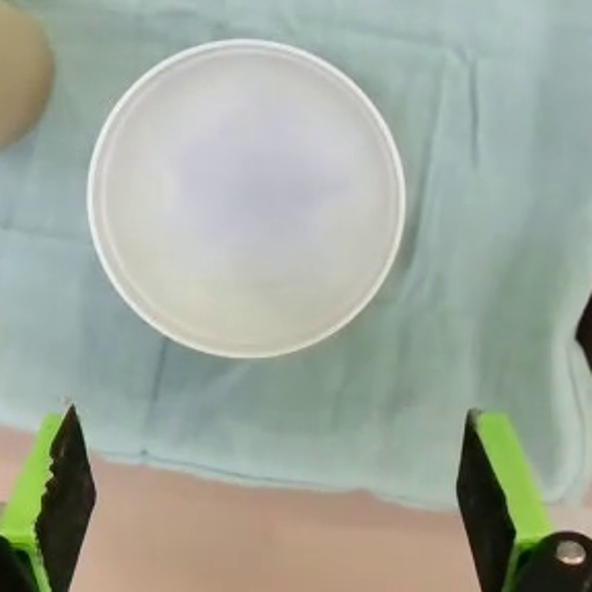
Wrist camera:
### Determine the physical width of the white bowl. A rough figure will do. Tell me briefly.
Something like 11 cm.

